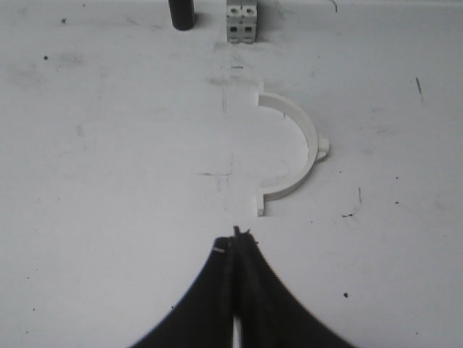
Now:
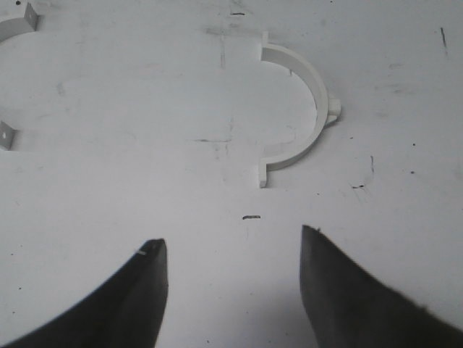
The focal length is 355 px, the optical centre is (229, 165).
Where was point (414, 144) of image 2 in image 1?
[397, 178]
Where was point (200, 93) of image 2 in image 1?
[204, 133]
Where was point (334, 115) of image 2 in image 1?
[323, 152]
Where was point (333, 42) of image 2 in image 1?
[321, 90]
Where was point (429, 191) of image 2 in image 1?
[412, 219]
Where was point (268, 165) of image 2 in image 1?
[264, 195]
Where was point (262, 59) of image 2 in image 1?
[259, 105]
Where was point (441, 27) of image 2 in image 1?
[416, 77]
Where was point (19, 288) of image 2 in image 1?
[33, 310]
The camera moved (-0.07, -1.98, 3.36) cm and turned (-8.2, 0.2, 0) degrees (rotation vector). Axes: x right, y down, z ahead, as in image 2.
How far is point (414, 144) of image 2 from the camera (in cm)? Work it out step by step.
Match in image 1: (397, 178)
Lens distortion: small
Without the rotation = (397, 178) rotated by (8.2, -0.2, 0) degrees = (396, 127)
Shift in x = 396 - 414 = -18 px
Pixels from centre = 396 - 229 = 167 px
Depth = (focal length × move right - pixels from centre × move ahead) / shift = (355 × (-0.07) - 167 × 3.36) / (-18) = (-24.85 - 561.12) / (-18) = -585.97 / (-18) = 32.6 cm
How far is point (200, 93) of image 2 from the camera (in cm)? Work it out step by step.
Match in image 1: (204, 133)
Lens distortion: small
Without the rotation = (204, 133) rotated by (8.2, -0.2, 0) degrees = (202, 81)
Shift in y = 81 - 93 = -12 px
Pixels from centre = 81 - 165 = -84 px
Depth = (focal length × move down - pixels from centre × move ahead) / shift = (355 × (-1.98) - (-84) × 3.36) / (-12) = (-702.9 - (-282.24)) / (-12) = -420.66 / (-12) = 35.1 cm
